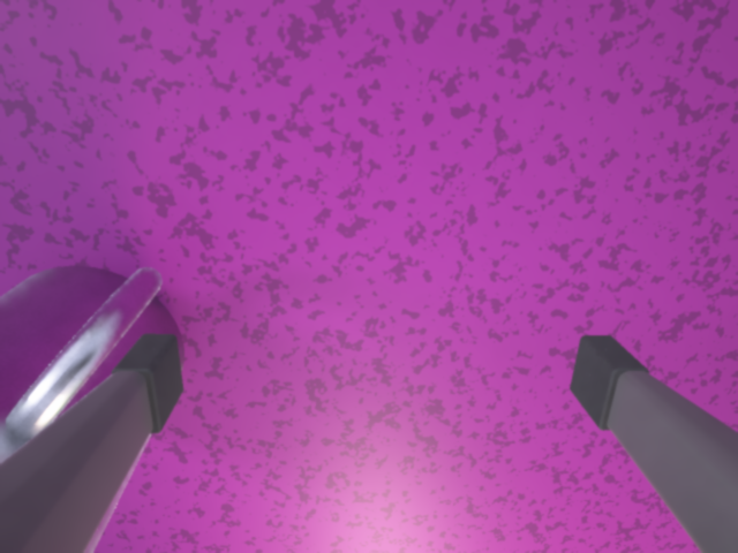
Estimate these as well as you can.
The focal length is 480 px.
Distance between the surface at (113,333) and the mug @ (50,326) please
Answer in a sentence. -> The distance is about 49 mm.
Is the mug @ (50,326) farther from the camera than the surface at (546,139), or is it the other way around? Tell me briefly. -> The surface at (546,139), by depth.
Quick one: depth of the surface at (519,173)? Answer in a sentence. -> It's roughly 203 mm from the lens.
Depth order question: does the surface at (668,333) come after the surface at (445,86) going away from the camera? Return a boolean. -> true
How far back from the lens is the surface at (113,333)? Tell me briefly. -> 133 mm, roughly.
